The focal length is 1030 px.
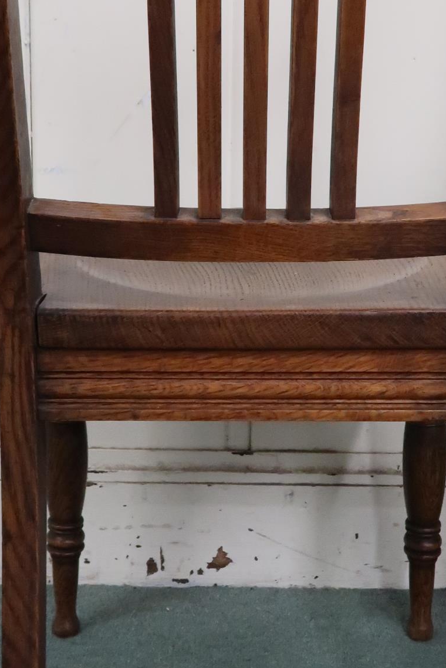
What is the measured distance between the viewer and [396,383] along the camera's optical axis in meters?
0.83

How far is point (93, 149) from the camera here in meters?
1.35

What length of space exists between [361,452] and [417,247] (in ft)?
2.28

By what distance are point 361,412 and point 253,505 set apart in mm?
638

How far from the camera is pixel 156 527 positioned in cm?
147

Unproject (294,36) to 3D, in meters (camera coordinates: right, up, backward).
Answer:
(0.05, 0.22, -0.74)

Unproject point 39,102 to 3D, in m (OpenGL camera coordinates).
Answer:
(-0.24, 0.30, -1.34)

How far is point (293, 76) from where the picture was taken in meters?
0.75

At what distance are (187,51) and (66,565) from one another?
26.4 inches

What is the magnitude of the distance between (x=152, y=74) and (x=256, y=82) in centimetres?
8

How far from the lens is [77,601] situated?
1.41 m

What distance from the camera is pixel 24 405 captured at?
0.83 metres

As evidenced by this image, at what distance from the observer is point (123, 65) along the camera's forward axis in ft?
4.31

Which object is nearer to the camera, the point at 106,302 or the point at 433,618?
the point at 106,302

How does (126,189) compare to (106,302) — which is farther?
(126,189)

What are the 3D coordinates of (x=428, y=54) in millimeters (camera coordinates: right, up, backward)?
(268, 365, -1314)

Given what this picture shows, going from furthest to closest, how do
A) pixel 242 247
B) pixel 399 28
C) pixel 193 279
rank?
pixel 399 28 > pixel 193 279 > pixel 242 247

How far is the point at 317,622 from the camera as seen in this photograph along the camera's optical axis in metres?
1.39

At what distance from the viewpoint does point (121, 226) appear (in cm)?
77

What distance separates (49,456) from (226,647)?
33cm

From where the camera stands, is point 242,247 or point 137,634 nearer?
point 242,247

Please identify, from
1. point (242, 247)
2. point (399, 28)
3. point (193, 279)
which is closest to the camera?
point (242, 247)

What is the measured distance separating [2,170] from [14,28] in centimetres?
11
